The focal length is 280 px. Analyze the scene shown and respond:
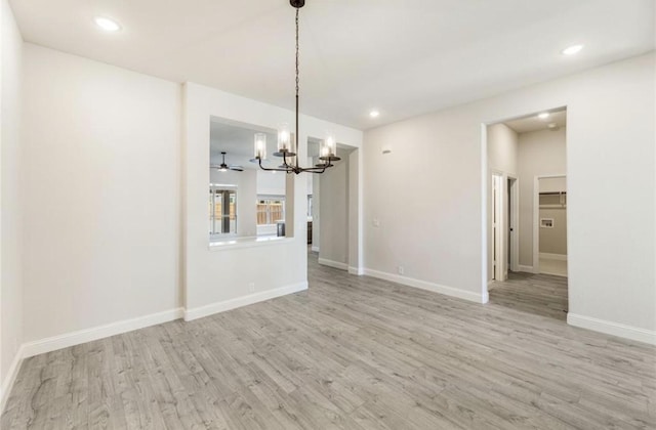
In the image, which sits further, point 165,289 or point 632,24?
point 165,289

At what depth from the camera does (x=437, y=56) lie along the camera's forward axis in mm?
3002

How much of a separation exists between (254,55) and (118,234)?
8.17ft

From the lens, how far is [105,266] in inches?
123

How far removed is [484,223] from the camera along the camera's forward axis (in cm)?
426

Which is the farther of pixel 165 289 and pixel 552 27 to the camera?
pixel 165 289

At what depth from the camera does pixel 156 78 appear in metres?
3.46

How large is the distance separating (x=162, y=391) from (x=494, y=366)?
2.81m

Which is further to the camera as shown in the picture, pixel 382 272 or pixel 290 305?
pixel 382 272

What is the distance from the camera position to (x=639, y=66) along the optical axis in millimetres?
3008

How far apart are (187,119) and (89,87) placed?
3.13 feet

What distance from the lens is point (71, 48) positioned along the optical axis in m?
2.84

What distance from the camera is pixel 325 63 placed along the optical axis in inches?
125

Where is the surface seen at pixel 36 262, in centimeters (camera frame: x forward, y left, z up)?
(278, 284, -46)

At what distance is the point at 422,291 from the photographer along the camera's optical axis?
4.83 m

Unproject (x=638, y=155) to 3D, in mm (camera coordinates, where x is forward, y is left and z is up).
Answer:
(3012, -3278, 634)

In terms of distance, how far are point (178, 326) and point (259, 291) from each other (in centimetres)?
119

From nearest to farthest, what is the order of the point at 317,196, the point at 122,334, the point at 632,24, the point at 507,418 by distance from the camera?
the point at 507,418
the point at 632,24
the point at 122,334
the point at 317,196

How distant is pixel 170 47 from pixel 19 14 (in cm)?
108

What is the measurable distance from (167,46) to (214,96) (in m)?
1.00

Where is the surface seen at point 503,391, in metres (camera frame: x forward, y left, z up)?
(2.21, -1.36, -1.37)

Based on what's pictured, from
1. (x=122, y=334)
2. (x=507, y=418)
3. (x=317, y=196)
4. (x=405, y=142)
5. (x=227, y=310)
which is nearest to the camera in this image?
(x=507, y=418)

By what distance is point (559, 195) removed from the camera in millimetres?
7910
